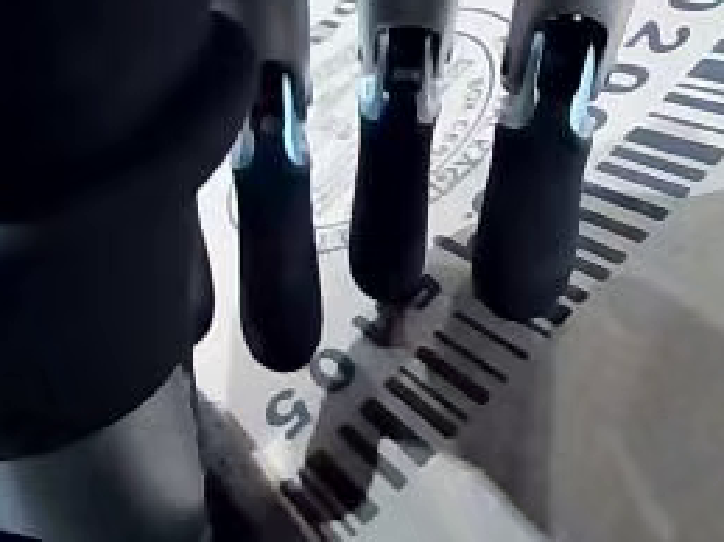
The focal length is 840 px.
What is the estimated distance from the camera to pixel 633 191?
0.479 feet

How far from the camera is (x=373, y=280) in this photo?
0.147 metres

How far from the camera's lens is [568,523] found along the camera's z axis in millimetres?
120

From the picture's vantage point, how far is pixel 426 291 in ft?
0.503

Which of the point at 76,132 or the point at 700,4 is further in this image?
the point at 700,4

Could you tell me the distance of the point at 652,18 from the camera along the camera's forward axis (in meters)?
0.166

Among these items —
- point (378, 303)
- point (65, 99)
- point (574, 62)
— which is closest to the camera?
point (65, 99)

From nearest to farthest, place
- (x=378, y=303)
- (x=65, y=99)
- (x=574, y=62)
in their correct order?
(x=65, y=99) → (x=574, y=62) → (x=378, y=303)

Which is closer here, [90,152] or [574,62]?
[90,152]

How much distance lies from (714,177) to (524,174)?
0.036 m

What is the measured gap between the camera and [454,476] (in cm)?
13.1

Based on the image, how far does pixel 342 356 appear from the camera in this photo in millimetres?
153

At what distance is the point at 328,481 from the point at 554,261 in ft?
0.168

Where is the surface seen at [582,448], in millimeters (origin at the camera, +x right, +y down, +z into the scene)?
(32, 26, 125)

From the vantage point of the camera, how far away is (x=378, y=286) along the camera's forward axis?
0.148 meters

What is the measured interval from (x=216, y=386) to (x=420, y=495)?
50mm

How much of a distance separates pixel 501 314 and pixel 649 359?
0.077 ft

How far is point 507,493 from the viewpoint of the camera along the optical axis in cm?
12.6

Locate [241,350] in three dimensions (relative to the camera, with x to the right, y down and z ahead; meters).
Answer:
(-0.024, 0.015, 0.164)

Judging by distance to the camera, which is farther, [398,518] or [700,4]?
[700,4]

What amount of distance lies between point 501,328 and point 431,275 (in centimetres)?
1.9

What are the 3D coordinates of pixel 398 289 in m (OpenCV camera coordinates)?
(0.006, 0.003, 0.149)
